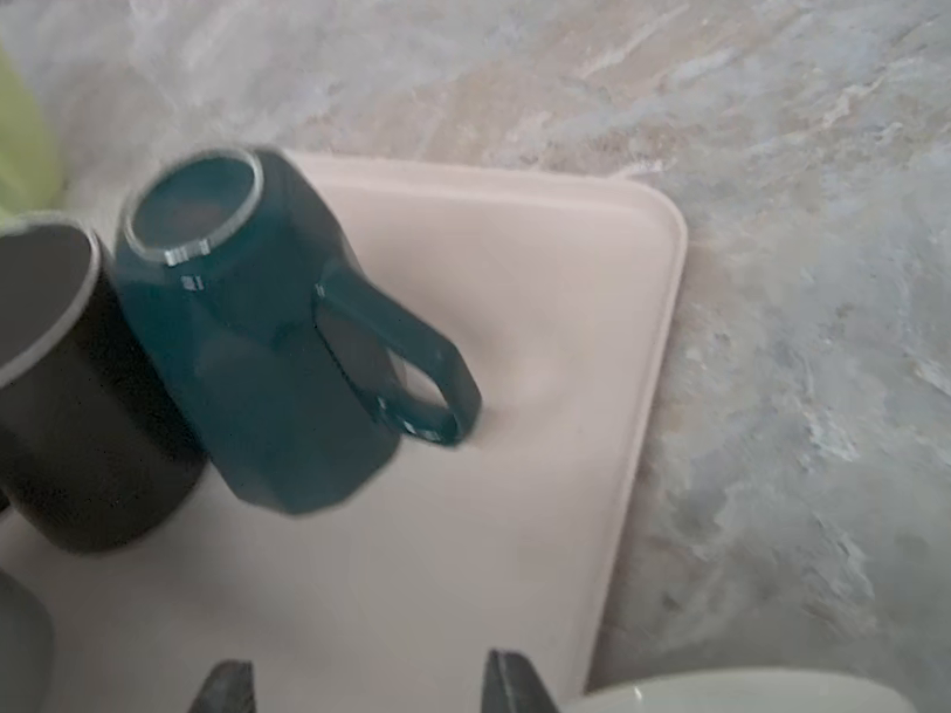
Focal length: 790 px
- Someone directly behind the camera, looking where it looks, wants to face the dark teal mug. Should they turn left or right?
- left
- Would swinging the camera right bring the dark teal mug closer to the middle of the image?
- no
